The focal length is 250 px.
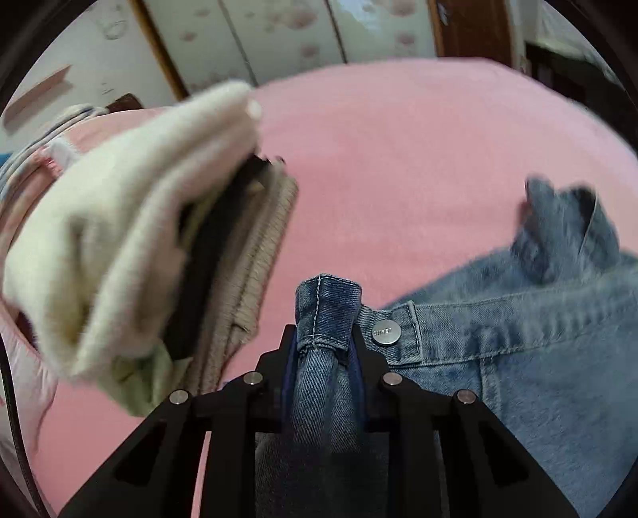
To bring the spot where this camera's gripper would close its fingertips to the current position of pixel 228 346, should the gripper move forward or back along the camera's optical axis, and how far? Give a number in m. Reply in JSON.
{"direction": "forward", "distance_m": 0.049}

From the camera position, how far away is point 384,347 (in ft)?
0.465

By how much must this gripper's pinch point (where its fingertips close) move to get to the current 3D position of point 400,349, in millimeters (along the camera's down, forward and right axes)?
(14, 7, 51)

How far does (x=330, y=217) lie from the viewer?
251 millimetres

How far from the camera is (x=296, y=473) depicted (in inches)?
2.95

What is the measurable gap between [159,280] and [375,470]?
14.6cm

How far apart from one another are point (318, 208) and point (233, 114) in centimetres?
14.2

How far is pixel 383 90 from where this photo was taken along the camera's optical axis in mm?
464

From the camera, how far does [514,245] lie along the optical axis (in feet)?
0.499

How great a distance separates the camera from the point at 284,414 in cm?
6.6

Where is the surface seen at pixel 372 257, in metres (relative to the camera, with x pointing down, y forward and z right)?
(-0.010, 0.206, 0.048)

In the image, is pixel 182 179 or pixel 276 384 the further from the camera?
pixel 182 179

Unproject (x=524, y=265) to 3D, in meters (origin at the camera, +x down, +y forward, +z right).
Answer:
(-0.003, 0.138, 0.159)

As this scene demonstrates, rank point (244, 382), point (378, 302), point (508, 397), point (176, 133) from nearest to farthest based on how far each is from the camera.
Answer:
point (244, 382)
point (508, 397)
point (176, 133)
point (378, 302)

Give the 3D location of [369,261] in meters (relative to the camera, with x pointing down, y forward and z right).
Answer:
(-0.007, 0.205, 0.045)

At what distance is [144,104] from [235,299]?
73.73 inches

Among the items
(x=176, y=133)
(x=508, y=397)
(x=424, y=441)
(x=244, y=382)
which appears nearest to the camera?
(x=424, y=441)

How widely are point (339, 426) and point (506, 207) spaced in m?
0.243

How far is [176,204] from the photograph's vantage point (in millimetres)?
122

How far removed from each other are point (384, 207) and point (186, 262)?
0.187 metres

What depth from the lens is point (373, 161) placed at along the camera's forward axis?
11.26 inches

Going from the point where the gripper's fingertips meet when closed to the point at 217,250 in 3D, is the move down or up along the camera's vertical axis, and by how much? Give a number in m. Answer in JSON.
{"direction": "up", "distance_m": 0.049}

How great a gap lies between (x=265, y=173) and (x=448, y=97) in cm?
44.7

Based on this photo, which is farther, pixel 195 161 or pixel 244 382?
pixel 195 161

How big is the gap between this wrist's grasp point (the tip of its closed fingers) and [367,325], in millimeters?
39

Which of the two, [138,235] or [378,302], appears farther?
[378,302]

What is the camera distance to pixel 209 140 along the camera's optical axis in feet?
0.447
